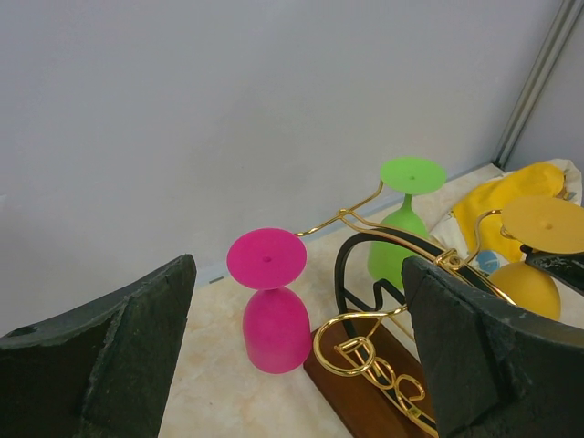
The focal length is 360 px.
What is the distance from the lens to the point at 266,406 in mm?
478

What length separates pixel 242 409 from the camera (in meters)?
0.48

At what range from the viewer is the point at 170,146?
46.4 cm

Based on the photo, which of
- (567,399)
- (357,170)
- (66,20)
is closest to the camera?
(567,399)

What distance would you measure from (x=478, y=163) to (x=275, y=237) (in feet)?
2.38

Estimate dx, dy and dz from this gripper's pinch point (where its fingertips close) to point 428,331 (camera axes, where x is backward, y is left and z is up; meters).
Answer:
(0.030, -0.043, -0.019)

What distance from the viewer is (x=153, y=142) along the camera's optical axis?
0.45 meters

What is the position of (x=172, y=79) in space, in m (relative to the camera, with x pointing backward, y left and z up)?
(-0.413, 0.144, 0.163)

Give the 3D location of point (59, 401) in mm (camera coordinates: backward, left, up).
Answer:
(-67, 45, -35)

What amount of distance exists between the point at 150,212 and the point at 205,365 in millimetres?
237

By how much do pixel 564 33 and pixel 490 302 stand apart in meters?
0.82

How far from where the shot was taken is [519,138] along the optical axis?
2.727ft

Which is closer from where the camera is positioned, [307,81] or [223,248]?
[307,81]

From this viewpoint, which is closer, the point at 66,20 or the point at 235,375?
the point at 66,20

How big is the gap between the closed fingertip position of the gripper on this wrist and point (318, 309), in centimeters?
45.2

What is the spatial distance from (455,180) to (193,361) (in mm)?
662

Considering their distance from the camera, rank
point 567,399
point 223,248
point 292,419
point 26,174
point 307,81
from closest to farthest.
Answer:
1. point 567,399
2. point 26,174
3. point 292,419
4. point 307,81
5. point 223,248

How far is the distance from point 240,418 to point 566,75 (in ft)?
2.81

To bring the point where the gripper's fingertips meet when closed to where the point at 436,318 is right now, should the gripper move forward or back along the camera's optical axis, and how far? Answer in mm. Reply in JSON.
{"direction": "back", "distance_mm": 37}

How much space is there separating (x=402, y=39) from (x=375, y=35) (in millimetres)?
56

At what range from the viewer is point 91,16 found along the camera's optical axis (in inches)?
13.37

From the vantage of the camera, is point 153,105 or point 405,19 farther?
point 405,19

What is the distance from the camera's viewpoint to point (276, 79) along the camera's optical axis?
47.9cm

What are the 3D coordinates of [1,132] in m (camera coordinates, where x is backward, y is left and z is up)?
(-0.363, 0.304, 0.089)

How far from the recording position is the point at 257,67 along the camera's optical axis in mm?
455

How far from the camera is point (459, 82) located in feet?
2.17

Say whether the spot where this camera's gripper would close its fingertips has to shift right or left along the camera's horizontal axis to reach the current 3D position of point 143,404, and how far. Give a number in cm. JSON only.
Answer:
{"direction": "left", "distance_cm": 4.5}
